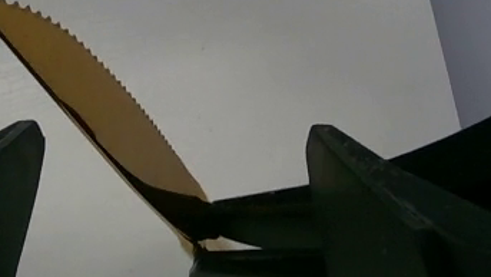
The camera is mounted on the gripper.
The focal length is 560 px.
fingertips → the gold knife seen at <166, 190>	0.024 m
